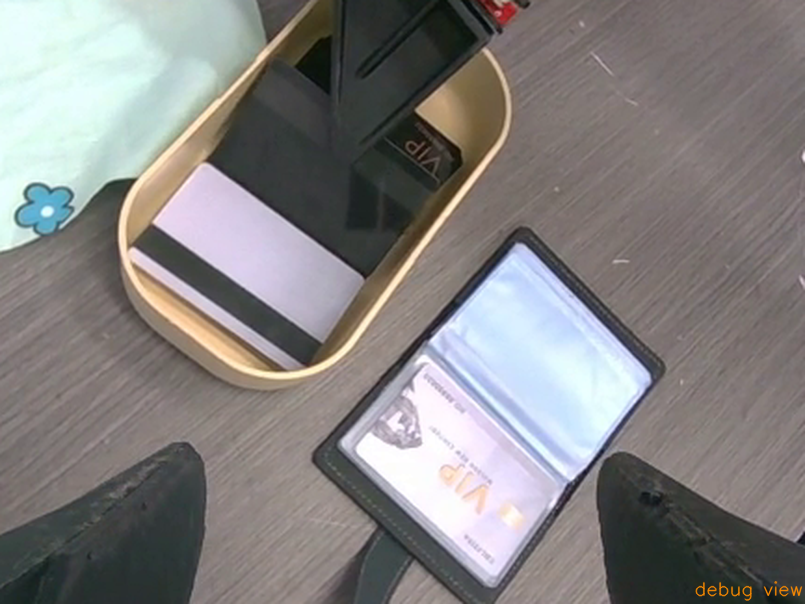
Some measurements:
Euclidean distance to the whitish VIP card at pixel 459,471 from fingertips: 213 millimeters
